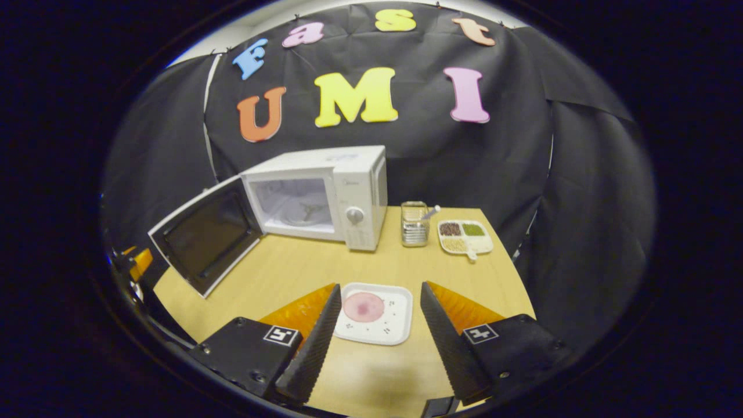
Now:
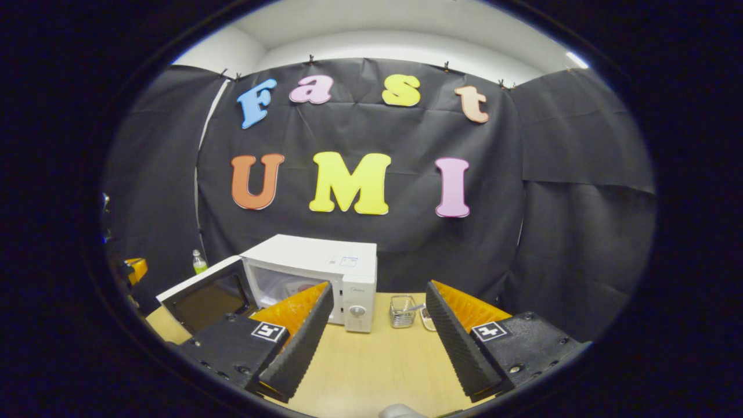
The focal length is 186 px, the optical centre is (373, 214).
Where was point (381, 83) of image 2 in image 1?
[372, 17]
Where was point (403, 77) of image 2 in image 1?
[394, 11]
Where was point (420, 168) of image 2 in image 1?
[427, 76]
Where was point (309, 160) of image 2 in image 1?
[310, 85]
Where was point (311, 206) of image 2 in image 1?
[317, 123]
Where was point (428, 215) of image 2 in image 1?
[443, 119]
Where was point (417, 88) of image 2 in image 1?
[410, 17]
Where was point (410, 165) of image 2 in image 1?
[416, 74]
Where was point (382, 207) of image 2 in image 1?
[391, 113]
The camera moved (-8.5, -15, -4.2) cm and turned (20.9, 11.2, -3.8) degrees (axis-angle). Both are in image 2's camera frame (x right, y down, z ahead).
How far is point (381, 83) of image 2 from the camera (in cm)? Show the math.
In image 1: (372, 17)
Lens distortion: too large to triangulate
Depth by eye ≈ 74.2 cm
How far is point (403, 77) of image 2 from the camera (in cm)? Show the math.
In image 1: (394, 11)
Lens distortion: too large to triangulate
Depth by eye ≈ 72.9 cm
